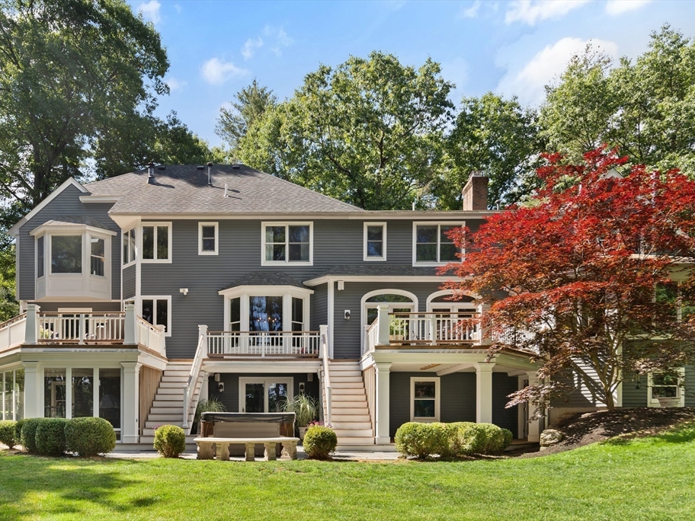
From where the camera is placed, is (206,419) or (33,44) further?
(33,44)

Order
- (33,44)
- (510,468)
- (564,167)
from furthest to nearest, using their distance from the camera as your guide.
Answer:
(33,44) → (564,167) → (510,468)

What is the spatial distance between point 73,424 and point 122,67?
26427mm

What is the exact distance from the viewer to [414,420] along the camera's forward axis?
20.9 m

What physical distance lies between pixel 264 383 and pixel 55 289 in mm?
7968

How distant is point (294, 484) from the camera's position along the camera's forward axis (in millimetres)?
11023

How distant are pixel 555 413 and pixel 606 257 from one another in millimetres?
6903

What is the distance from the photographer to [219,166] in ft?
89.7

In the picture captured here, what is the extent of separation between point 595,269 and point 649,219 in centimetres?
176

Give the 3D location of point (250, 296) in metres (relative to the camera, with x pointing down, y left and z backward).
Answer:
(1.17, 3.14, -22.64)

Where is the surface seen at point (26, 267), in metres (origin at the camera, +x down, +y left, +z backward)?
(0.26, 11.39, -24.64)

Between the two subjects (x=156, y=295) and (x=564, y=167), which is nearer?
(x=564, y=167)

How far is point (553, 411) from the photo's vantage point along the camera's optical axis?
2071cm

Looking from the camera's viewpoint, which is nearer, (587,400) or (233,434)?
(233,434)

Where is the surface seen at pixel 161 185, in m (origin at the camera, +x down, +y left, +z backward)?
(-2.72, 6.75, -25.26)

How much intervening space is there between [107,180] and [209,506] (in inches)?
779

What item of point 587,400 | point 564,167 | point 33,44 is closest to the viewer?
point 564,167

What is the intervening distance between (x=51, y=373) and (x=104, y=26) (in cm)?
2492

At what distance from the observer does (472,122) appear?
122 ft

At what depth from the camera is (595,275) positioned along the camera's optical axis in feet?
52.2

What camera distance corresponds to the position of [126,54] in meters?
37.6

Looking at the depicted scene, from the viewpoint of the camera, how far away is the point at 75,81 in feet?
116

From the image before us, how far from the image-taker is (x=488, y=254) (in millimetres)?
16847
